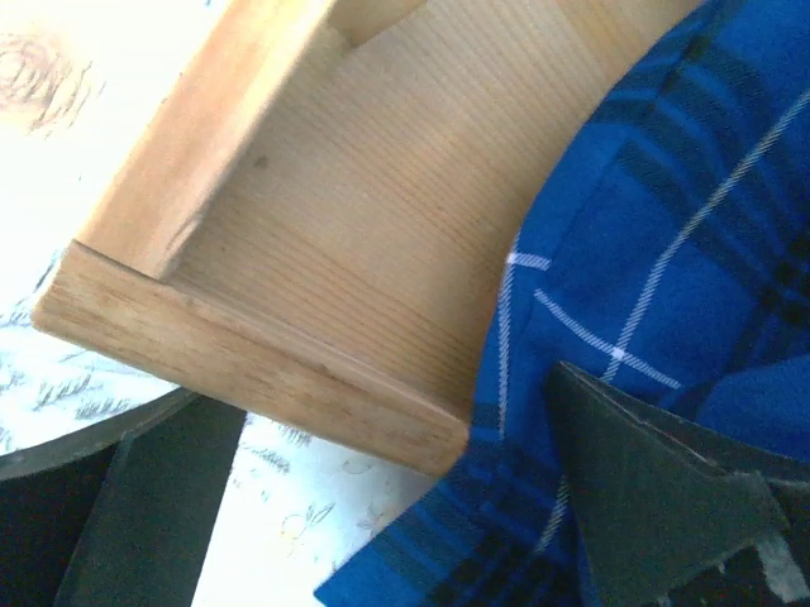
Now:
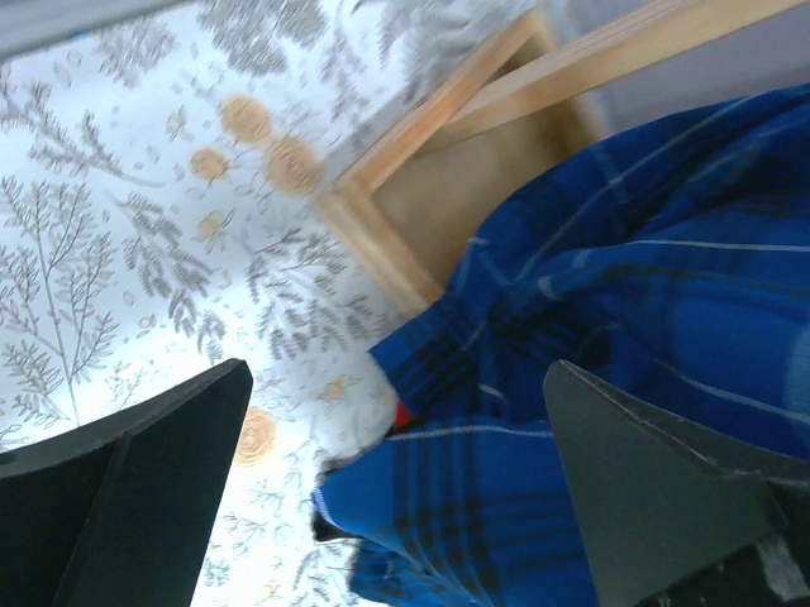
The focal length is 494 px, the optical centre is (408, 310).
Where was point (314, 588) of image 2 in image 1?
out of view
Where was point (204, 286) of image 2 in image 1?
out of view
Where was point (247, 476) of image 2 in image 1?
out of view
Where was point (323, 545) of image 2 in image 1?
out of view
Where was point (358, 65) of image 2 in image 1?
out of view
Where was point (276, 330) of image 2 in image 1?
hidden
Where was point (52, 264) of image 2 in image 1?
out of view
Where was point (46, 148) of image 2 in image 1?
out of view
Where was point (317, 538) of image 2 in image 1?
out of view
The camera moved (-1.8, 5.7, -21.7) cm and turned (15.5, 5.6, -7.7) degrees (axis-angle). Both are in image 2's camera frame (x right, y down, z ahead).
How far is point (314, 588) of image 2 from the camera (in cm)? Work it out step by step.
In image 1: out of view, so can't triangulate
Depth by eye ≈ 34.7 cm
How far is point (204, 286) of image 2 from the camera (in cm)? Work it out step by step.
In image 1: out of view, so can't triangulate
Depth by eye ≈ 30.2 cm
